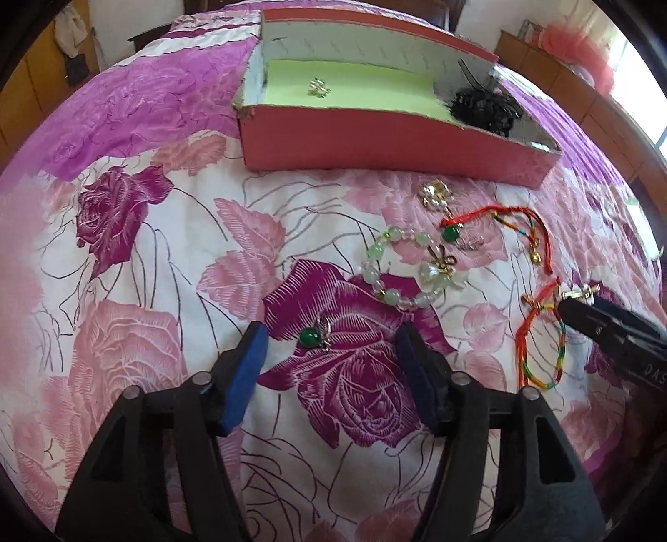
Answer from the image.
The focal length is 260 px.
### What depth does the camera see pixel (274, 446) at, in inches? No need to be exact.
3 in

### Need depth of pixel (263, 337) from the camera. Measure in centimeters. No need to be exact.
10 cm

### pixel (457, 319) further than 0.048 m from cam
Yes

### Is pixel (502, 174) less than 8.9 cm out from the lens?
No

